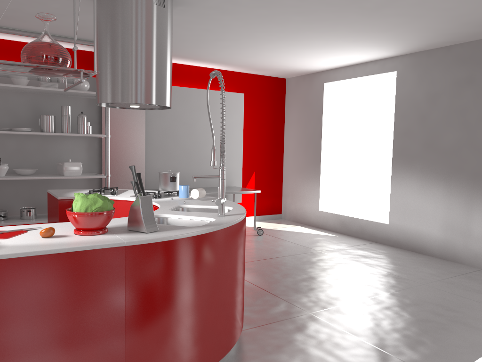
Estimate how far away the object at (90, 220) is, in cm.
204.9
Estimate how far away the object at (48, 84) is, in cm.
499.3
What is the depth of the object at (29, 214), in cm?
497.6
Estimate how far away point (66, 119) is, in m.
4.992
